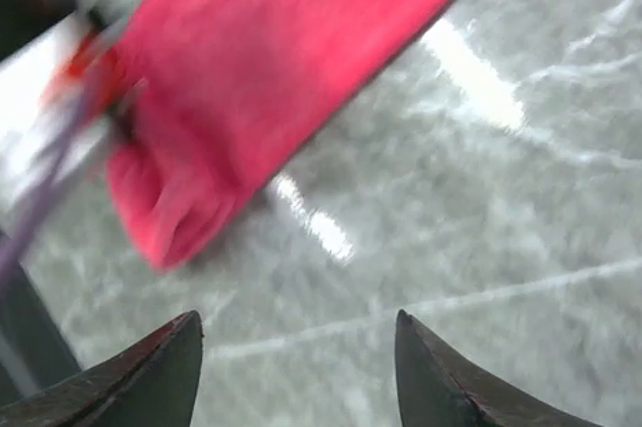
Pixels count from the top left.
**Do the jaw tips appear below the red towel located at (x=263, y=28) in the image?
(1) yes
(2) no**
1

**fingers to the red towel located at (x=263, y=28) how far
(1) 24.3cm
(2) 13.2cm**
1

